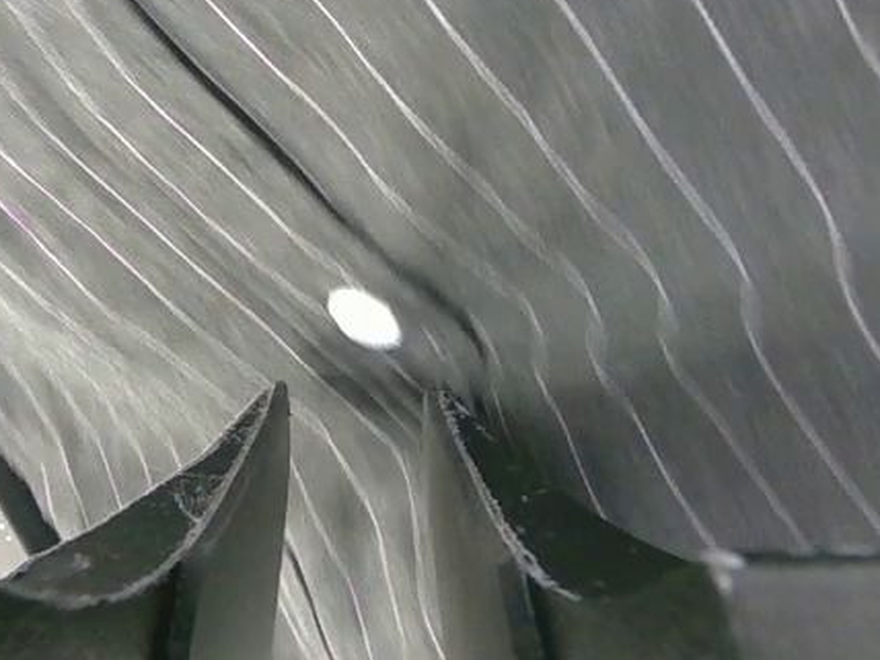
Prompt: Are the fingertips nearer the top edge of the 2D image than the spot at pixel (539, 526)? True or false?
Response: true

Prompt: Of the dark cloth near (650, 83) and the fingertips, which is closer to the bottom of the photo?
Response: the fingertips

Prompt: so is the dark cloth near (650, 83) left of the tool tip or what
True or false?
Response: false

